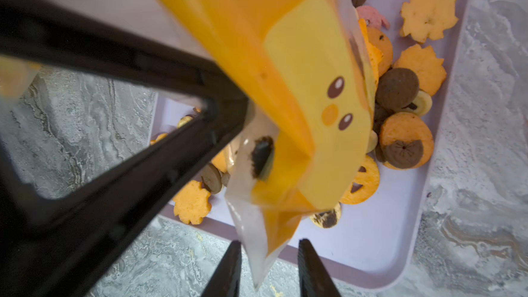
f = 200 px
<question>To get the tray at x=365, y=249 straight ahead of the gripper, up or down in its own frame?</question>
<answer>Down</answer>
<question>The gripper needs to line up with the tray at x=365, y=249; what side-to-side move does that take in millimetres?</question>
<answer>Right: 90 millimeters</answer>
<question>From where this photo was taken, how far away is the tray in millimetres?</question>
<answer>186 millimeters</answer>
